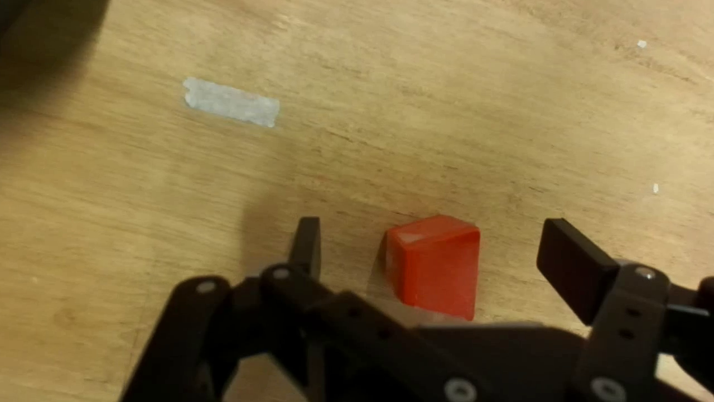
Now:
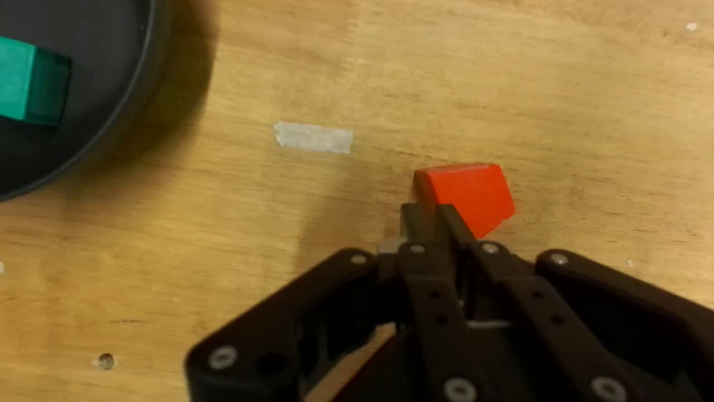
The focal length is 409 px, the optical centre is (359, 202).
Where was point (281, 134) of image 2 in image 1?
[192, 93]
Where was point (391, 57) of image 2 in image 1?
[332, 22]
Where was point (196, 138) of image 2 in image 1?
[81, 83]
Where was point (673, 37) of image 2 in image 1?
[624, 51]
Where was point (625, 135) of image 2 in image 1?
[567, 146]
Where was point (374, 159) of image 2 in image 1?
[301, 138]
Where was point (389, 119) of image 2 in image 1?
[323, 93]
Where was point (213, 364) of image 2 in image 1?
on the gripper
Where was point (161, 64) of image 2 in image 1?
out of view
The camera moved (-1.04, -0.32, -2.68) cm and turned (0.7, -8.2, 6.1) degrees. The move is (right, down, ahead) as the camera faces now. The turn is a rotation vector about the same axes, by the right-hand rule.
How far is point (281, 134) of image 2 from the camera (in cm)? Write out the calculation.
Match in image 1: (192, 93)
Lens distortion: small
Without the rotation = (192, 93) rotated by (-0.7, 8.2, -6.1) degrees = (248, 118)
Shift in x = 248 - 281 = -33 px
Pixels from centre = 248 - 359 = -111 px
Depth = (focal length × move right - pixels from centre × move ahead) / shift = (409 × (-1.04) - (-111) × (-2.68)) / (-33) = (-425.36 - 297.48) / (-33) = -722.84 / (-33) = 21.9 cm
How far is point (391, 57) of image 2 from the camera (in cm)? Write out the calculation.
Match in image 1: (332, 22)
Lens distortion: small
Without the rotation = (332, 22) rotated by (-0.7, 8.2, -6.1) degrees = (372, 29)
Shift in y = 29 - 57 = -28 px
Pixels from centre = 29 - 202 = -173 px
Depth = (focal length × move down - pixels from centre × move ahead) / shift = (409 × (-0.32) - (-173) × (-2.68)) / (-28) = (-130.88 - 463.64) / (-28) = -594.52 / (-28) = 21.2 cm
